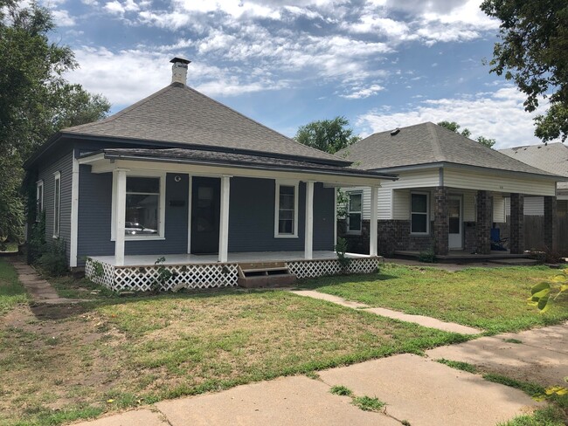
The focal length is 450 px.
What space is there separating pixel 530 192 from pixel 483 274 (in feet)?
24.0

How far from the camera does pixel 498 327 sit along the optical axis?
6.56m

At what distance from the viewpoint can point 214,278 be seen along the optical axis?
32.3ft

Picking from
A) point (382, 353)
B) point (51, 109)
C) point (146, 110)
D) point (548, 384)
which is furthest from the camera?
point (51, 109)

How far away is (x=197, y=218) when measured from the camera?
12.0m

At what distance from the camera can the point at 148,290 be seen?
902cm

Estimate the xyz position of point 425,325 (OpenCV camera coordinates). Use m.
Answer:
(2.07, 1.65, 6.61)

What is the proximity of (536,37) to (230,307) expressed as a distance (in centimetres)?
798

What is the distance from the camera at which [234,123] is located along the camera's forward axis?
14000 mm

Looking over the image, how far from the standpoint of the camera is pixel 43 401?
148 inches

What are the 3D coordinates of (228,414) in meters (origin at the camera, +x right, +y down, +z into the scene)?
(-0.43, 1.58, 3.52)

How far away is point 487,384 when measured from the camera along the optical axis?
4.32 m

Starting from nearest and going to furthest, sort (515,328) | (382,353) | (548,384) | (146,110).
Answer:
(548,384) < (382,353) < (515,328) < (146,110)

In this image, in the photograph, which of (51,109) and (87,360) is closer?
(87,360)

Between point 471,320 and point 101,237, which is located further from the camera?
point 101,237

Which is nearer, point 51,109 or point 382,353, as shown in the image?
point 382,353

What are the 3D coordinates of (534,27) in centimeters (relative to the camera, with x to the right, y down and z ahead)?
(503, -373, 904)

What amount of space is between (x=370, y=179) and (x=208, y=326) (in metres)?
7.32

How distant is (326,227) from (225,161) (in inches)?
215

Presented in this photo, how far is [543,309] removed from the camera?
2.17 meters

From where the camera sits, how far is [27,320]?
6.57m

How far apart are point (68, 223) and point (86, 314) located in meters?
5.00

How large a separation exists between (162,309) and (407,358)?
3.98 m
